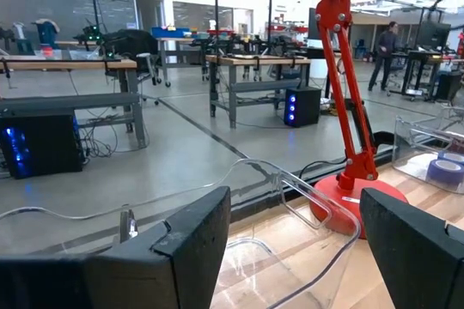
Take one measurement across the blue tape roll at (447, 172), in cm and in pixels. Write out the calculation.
Physical span ≈ 4.4 cm
Edge pixels: (443, 183), (450, 161)
Span in pixels = √((450 - 443)² + (183 - 161)²) = 23 px
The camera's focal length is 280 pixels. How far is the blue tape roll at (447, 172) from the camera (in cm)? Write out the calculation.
Distance from the camera = focal length × physical span / span in pixels = 280 × 4.4 / 23 = 53.6 cm
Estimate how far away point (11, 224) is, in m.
1.746
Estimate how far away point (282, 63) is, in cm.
326.5
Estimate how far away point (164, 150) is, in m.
2.858
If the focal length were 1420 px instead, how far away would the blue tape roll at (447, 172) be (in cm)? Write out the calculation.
Distance from the camera = focal length × physical span / span in pixels = 1420 × 4.4 / 23 = 271.7 cm
